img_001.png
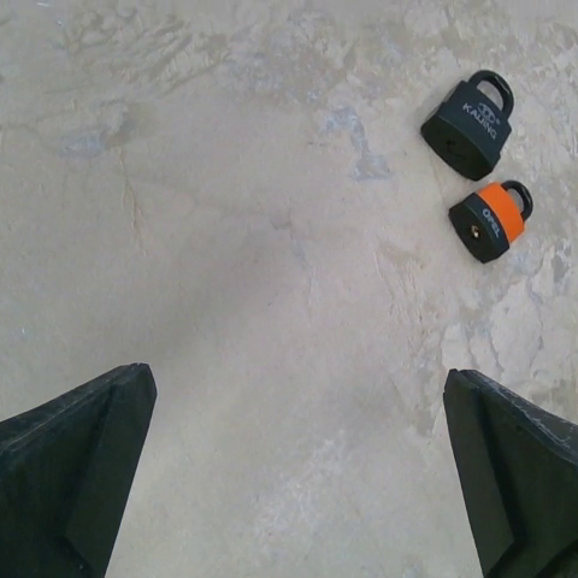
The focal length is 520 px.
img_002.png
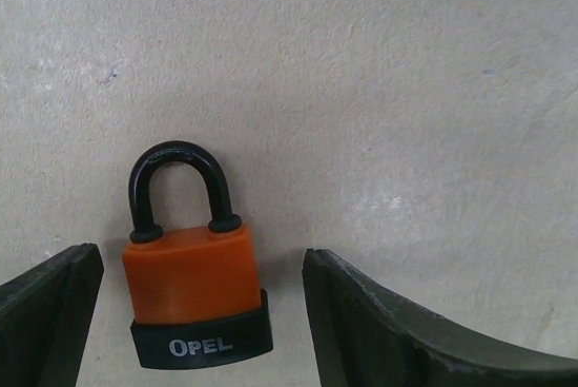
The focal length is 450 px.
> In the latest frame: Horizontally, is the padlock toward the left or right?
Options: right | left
left
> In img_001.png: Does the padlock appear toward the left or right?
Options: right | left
right
